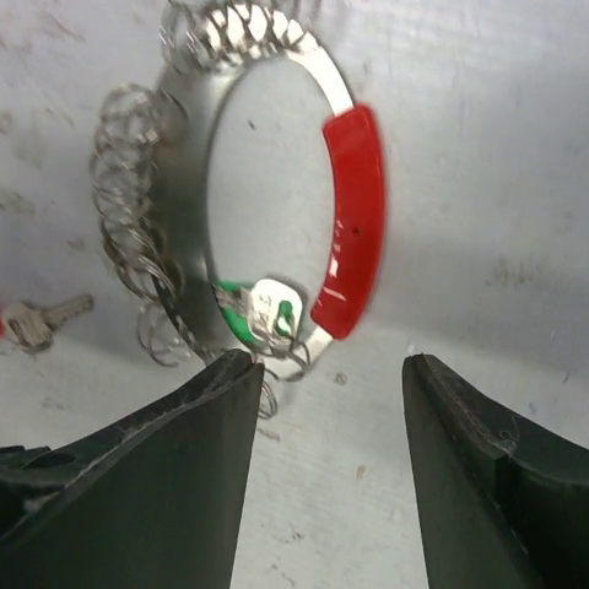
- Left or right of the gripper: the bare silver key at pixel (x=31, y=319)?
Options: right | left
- left
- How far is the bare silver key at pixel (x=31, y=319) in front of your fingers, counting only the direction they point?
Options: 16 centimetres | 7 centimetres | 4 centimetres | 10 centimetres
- 7 centimetres
